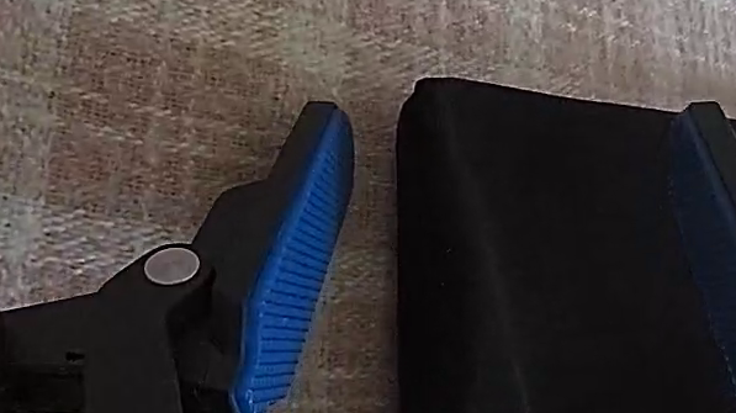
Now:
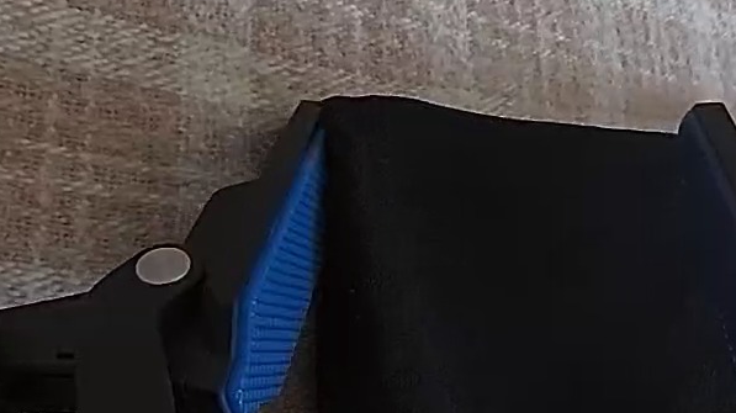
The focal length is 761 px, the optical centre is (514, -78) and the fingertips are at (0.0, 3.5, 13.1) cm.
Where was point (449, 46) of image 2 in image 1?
[524, 27]
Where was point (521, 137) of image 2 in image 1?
[581, 117]
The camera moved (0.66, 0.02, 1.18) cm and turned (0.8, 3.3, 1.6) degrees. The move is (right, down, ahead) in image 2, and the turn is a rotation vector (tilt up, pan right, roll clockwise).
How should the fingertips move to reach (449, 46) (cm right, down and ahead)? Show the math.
In image 1: (524, 27)
Lens distortion: small
Without the rotation = (524, 27) rotated by (-0.8, -3.3, -1.6) degrees = (483, 38)
Disparity in x = 483 - 449 = 34 px
Pixels from centre = 483 - 514 = -31 px
Depth = (focal length · move right - pixels from centre · move ahead) / disparity = (761 · 0.66 - (-31) · 1.18) / 34 = (502.26 - (-36.58)) / 34 = 538.84 / 34 = 15.8 cm
Right of the camera = (x - centre x) · depth / focal length = (449 - 514) · 15.8 / 761 = -1.3 cm
Down from the camera = (y - centre y) · depth / focal length = (46 - (-78)) · 15.8 / 761 = 2.6 cm
From the fingertips = (right, down, depth) - fingertips = (-1.3, 2.6, 15.8) - (0.0, 3.5, 13.1) = (-1.3, -0.9, 2.7) cm
Between the fingers? no
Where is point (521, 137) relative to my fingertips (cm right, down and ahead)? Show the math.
In image 1: (581, 117)
Lens distortion: too large to triangulate
Depth ≈ 14.1 cm
Right of the camera = (x - centre x) · depth / focal length = (521 - 514) · 14.1 / 761 = 0.1 cm
Down from the camera = (y - centre y) · depth / focal length = (137 - (-78)) · 14.1 / 761 = 4.0 cm
From the fingertips = (right, down, depth) - fingertips = (0.1, 4.0, 14.1) - (0.0, 3.5, 13.1) = (0.1, 0.5, 1.0) cm
Between the fingers? maybe
